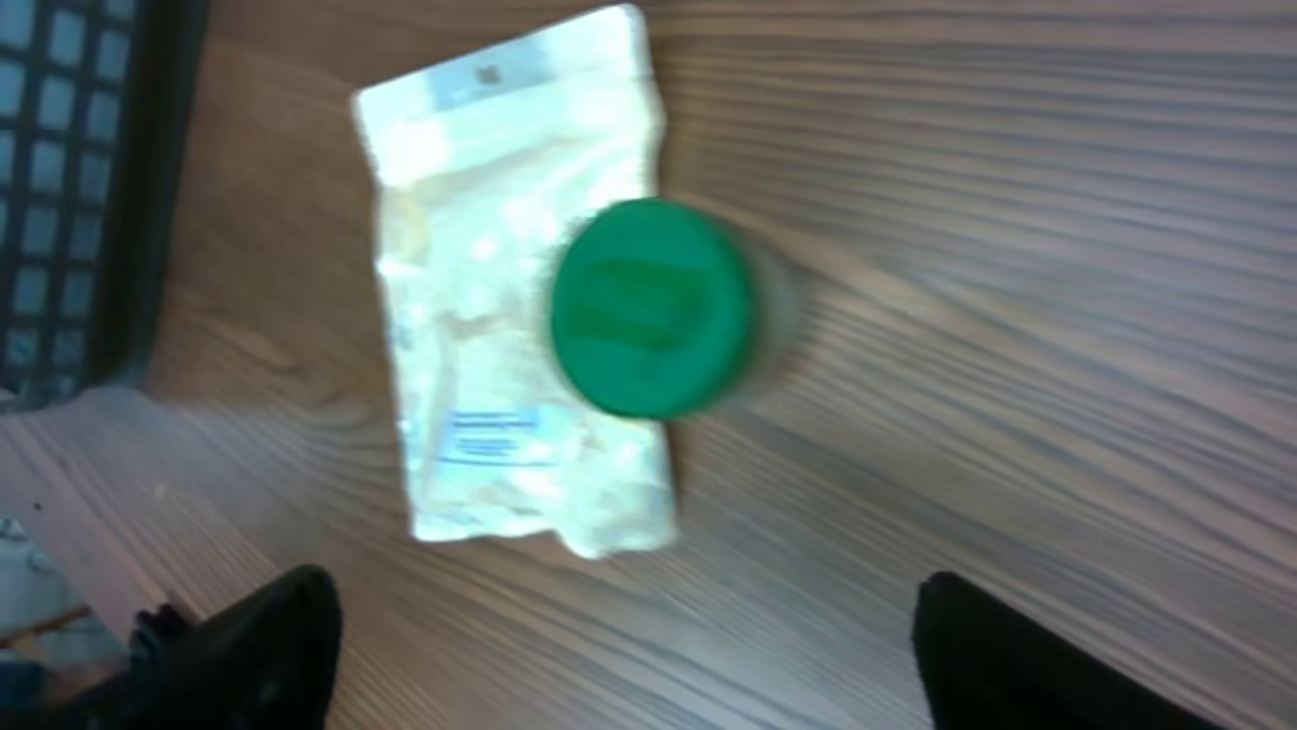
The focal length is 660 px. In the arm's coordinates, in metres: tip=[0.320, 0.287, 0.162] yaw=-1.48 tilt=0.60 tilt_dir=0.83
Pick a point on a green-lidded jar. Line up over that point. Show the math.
Green-lidded jar: pixel (669, 303)
Where the gripper would land: (833, 457)
Error right in the image ≈ -0.032 m
Error up in the image ≈ 0.052 m
Image right, in the arm's axes = (cos(yaw), sin(yaw)) = (cos(-1.48), sin(-1.48)) = (0.091, -0.996)
Image up, in the arm's axes = (-sin(yaw), cos(yaw)) = (0.996, 0.091)
Move = error right * image right + error up * image up = -0.032 * (0.091, -0.996) + 0.052 * (0.996, 0.091) = (0.049, 0.037) m
Target = tip + move = (0.320, 0.287) + (0.049, 0.037) = (0.369, 0.324) m
Distance to move = sqrt(0.049^2 + 0.037^2) = 0.061 m
Already lined up (within 0.02 m)? 0.061 >= 0.02, so no
